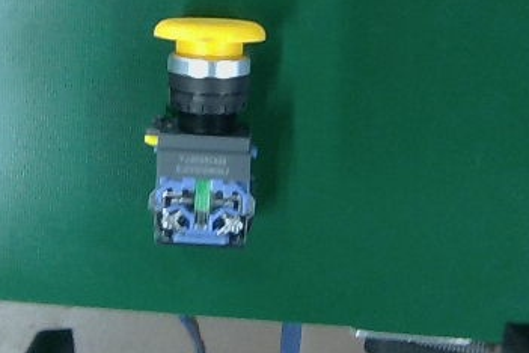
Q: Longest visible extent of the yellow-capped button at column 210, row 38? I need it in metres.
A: 0.034 m
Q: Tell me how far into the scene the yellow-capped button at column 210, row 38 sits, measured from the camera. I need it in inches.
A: 9.7 in
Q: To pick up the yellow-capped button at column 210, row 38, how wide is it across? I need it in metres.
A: 0.015 m
